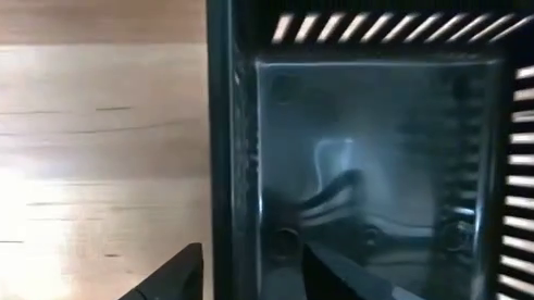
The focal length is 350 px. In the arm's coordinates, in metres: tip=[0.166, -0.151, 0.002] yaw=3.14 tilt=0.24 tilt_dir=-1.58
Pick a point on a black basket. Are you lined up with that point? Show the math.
Black basket: pixel (387, 110)
Where the gripper would land: (254, 243)
Gap right in the picture ≈ 0.046 m
Gap up in the picture ≈ 0.047 m
Picture right, in the arm's axes = (cos(yaw), sin(yaw)) = (cos(3.14), sin(3.14)) = (-1.000, 0.002)
Picture up, in the arm's axes = (-sin(yaw), cos(yaw)) = (-0.002, -1.000)
Move = gap right · picture right + gap up · picture up = 0.046 · (-1.000, 0.002) + 0.047 · (-0.002, -1.000) = (-0.046, -0.047) m
Goal = tip + move = (0.166, -0.151) + (-0.046, -0.047) = (0.120, -0.198) m
Length of the move = √((-0.046)² + (-0.047)²) = 0.066 m
Lined up (within 0.02 m)? 0.066 ≥ 0.02, so no
